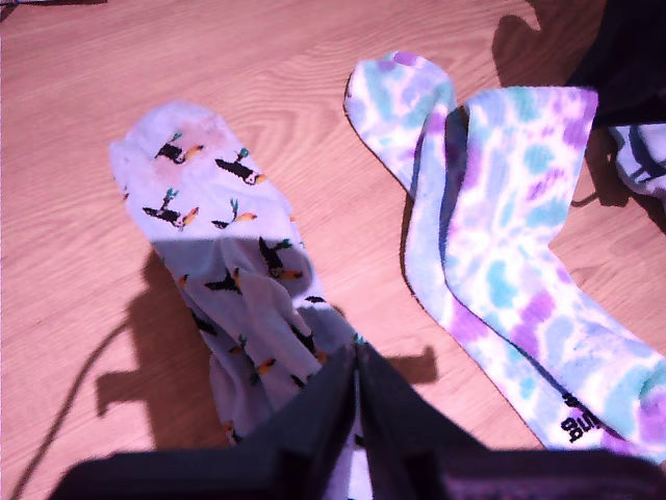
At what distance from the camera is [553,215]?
0.973ft

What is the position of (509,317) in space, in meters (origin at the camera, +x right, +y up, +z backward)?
(0.103, -0.037, -0.287)

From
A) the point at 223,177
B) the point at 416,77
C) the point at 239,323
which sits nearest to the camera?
the point at 239,323

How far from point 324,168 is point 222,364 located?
0.14 m

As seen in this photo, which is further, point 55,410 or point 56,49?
point 56,49

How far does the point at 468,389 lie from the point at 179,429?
16.8cm

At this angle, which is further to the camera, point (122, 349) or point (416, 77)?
point (416, 77)

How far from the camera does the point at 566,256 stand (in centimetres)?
31.9

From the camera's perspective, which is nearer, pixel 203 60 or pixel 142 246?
pixel 142 246

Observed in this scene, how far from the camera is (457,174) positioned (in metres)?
0.29

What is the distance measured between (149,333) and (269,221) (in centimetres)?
9.4

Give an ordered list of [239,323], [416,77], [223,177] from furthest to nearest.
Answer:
[416,77]
[223,177]
[239,323]

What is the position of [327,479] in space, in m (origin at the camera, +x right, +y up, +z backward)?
(-0.002, -0.041, -0.087)

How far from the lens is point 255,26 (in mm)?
342

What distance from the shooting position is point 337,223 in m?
0.31

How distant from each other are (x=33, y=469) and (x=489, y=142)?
297 mm

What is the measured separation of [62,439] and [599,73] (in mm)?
356

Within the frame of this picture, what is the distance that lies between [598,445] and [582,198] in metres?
0.16

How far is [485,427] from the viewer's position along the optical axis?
0.909ft

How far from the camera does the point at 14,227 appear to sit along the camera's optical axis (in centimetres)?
27.9

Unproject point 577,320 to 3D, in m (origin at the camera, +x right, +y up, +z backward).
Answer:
(0.146, -0.040, -0.292)

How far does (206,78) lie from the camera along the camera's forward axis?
1.065ft

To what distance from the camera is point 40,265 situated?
27.4 cm
